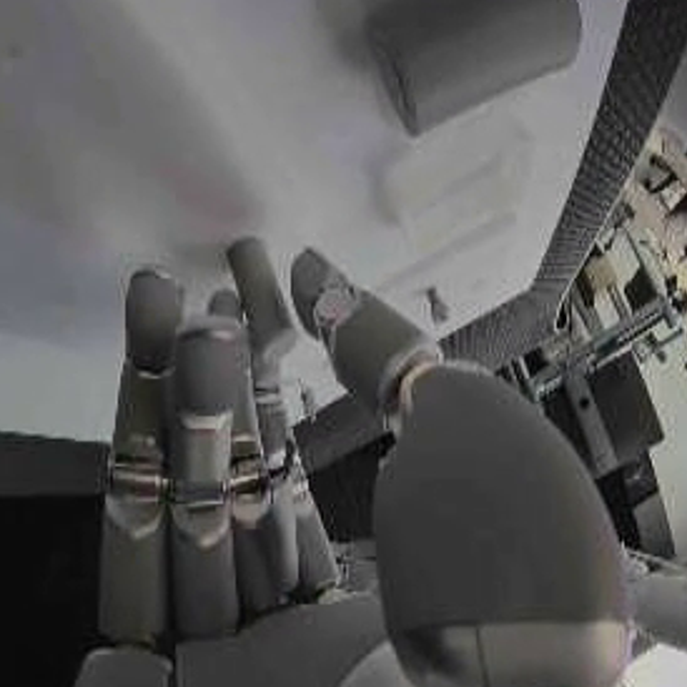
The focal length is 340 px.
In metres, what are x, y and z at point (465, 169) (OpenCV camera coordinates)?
(0.061, -0.072, 0.158)

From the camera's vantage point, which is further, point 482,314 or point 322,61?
point 482,314

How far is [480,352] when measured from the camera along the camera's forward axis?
507 mm

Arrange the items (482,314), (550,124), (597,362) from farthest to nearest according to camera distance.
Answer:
(597,362), (482,314), (550,124)

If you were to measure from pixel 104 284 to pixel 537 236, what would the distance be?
29.3cm

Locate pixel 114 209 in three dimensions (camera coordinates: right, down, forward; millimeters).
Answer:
(-74, -37, 93)

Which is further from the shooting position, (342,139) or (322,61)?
(342,139)

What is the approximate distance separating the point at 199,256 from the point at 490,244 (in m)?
0.192

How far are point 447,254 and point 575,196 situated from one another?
129mm

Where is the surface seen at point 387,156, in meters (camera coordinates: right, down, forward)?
(0.018, -0.065, 0.137)

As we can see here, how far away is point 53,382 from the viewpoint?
144 mm

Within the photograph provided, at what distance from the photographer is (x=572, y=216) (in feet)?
0.836

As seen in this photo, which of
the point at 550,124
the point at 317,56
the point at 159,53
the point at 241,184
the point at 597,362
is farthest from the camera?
the point at 597,362

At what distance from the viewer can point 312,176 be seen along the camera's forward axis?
13.1 centimetres

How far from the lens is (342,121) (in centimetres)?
11.6

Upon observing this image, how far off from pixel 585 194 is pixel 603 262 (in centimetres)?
131.4

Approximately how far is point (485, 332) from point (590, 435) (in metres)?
0.982

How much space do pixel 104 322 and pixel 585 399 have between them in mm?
1407

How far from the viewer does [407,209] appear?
0.169 m

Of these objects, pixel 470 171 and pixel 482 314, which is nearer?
pixel 470 171

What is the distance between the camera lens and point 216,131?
9.5cm

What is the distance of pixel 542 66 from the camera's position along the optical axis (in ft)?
0.271

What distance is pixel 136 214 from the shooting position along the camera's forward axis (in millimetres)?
99
